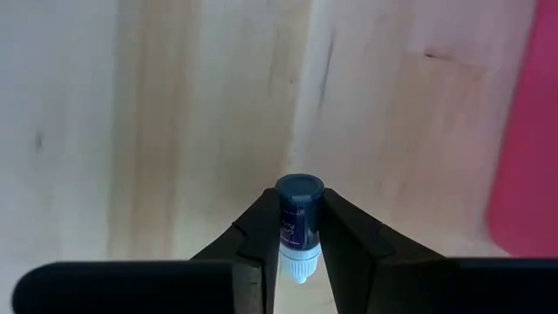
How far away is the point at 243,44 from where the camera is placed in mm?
116

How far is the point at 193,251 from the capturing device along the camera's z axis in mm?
124

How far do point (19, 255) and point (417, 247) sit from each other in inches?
5.69

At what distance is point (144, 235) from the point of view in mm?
119

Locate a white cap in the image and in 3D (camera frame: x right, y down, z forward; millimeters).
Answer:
(300, 261), at (8, 39, 105)

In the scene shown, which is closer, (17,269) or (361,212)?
(361,212)

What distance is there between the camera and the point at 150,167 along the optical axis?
0.381ft

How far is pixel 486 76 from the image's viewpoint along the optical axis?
0.443ft

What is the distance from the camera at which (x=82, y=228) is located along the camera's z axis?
11.5 cm

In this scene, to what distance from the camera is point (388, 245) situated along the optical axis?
64mm

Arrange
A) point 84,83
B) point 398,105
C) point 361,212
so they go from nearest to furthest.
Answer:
point 361,212 → point 84,83 → point 398,105

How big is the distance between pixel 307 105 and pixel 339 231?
0.062 metres

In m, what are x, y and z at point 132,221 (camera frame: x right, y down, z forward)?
(-0.061, 0.027, 0.118)

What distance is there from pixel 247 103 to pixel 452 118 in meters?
0.098

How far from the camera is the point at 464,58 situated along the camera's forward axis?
0.132 m

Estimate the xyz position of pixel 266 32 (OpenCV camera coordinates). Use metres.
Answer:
(-0.005, -0.050, 0.116)

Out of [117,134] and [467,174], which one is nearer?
[117,134]

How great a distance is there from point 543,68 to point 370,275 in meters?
0.137
